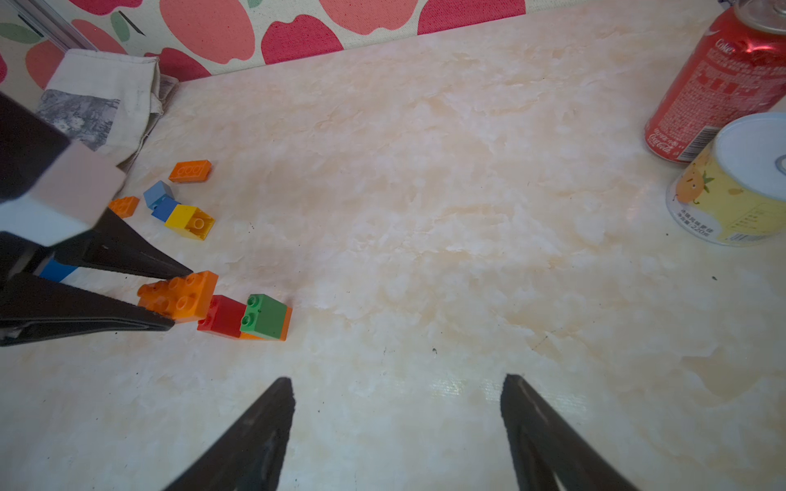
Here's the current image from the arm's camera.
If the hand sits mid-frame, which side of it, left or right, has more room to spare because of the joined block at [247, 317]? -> right
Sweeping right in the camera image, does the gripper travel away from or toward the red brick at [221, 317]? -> away from
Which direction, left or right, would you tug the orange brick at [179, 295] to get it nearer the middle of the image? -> right
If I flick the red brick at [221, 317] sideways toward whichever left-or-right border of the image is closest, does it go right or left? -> left
